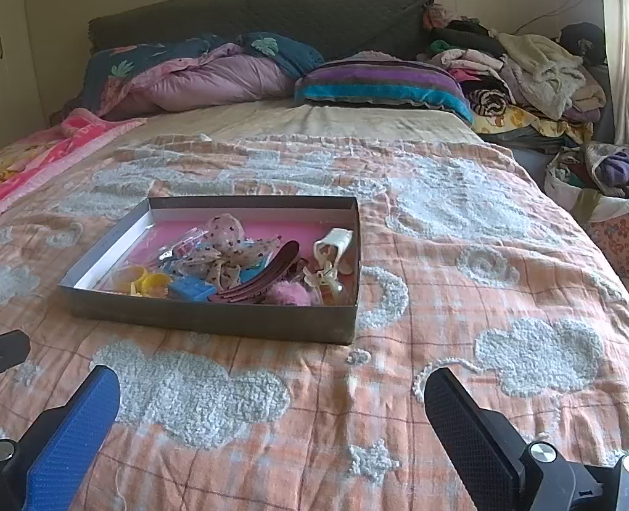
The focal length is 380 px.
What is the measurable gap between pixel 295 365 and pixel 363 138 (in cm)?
64.5

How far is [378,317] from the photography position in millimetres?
344

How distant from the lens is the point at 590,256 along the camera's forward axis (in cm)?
41.6

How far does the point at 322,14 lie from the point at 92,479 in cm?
223.7

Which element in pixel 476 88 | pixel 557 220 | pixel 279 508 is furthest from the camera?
pixel 476 88

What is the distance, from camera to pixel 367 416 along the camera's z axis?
0.838ft

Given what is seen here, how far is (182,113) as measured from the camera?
1349 millimetres

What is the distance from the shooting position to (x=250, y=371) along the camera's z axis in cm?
29.7

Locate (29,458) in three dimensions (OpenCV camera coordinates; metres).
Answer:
(-0.063, 0.046, 0.058)

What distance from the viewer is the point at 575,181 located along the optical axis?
4.062ft

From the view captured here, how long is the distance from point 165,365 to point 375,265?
0.789ft

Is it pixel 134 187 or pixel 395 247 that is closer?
pixel 395 247

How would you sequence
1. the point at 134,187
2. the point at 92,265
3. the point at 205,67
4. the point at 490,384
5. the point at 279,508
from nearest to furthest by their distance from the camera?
the point at 279,508
the point at 490,384
the point at 92,265
the point at 134,187
the point at 205,67

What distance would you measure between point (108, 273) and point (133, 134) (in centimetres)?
90.5

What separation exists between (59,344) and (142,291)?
105 mm

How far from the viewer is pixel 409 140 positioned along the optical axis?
804 mm

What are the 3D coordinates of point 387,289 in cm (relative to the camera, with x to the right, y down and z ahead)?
(7.4, 3.4, 37.7)

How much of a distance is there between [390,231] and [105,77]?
139.4 centimetres

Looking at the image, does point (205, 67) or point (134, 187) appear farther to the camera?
point (205, 67)

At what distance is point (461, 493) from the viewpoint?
202 mm

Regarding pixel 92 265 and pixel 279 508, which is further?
pixel 92 265

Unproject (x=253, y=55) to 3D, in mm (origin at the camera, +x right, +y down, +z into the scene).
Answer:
(-221, -792, 1336)

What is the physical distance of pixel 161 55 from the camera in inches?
50.58
